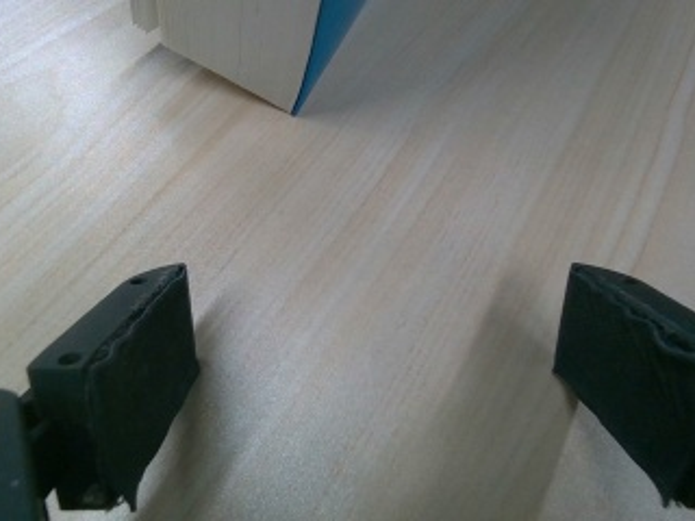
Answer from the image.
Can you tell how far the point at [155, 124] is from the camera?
It's 14.2 centimetres away.
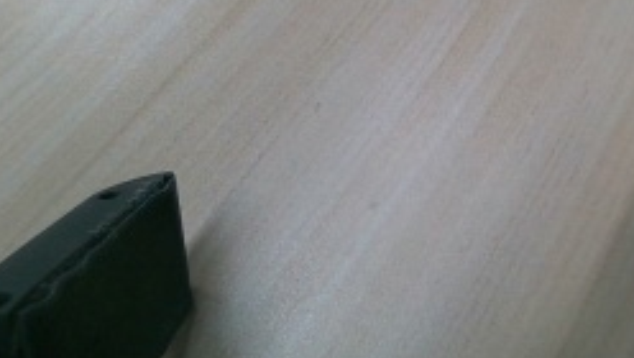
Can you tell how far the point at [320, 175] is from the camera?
It's 11.6 centimetres away.
